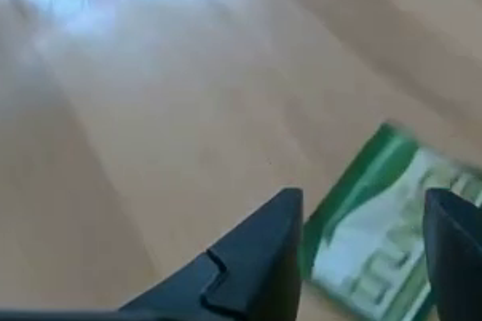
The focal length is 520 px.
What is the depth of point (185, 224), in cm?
15.0
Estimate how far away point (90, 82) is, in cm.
19.1
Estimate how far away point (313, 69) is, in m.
0.178
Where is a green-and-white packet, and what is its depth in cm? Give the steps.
Location: (401, 238)
Opposite edges: (343, 308), (438, 154)
Size in pixels = √((438 − 343)² + (308 − 154)²) = 181 px
Physical size ≈ 5.1 cm
Distance from the camera = focal length × physical size / size in pixels = 520 × 5.1 / 181 = 14.7 cm
